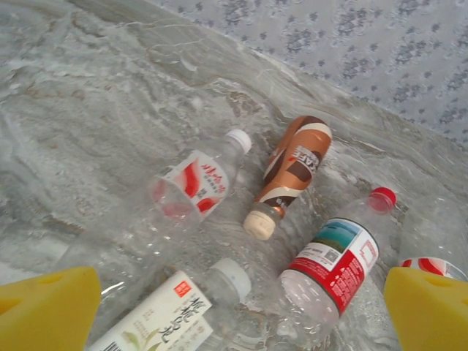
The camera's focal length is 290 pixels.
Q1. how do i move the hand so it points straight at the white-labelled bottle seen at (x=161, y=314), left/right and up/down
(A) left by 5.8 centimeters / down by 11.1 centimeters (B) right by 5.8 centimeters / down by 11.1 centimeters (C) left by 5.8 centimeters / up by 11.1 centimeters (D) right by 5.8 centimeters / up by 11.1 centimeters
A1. A

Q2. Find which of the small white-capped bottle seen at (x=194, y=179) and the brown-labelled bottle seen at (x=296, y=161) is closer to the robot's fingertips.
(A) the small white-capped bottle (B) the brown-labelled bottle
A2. A

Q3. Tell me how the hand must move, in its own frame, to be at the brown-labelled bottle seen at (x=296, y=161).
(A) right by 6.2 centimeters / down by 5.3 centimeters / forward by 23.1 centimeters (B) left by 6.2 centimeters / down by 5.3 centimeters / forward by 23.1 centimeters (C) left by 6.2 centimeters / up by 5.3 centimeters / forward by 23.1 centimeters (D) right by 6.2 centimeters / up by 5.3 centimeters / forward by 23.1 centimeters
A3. A

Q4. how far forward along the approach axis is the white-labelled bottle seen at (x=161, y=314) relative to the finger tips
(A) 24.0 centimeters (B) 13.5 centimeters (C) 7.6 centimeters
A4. C

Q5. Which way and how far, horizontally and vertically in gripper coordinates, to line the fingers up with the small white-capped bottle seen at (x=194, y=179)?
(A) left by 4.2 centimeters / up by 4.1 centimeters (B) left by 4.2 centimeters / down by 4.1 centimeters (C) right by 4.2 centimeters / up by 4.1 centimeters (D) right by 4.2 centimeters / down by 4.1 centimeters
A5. B

